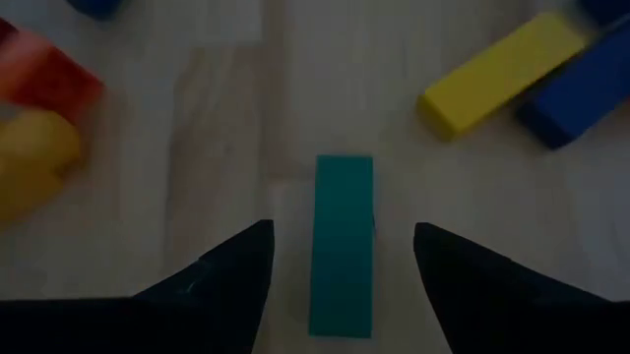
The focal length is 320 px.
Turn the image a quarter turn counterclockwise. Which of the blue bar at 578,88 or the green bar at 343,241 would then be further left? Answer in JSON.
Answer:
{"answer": "the blue bar"}
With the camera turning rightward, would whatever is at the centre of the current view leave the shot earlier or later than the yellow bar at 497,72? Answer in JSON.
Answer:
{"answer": "earlier"}
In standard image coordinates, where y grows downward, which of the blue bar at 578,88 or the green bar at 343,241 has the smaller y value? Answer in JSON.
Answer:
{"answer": "the blue bar"}
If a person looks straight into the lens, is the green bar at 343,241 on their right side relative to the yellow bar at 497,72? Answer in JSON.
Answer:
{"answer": "yes"}
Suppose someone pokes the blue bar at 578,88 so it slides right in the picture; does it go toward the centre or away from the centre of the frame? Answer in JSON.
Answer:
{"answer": "away from the centre"}
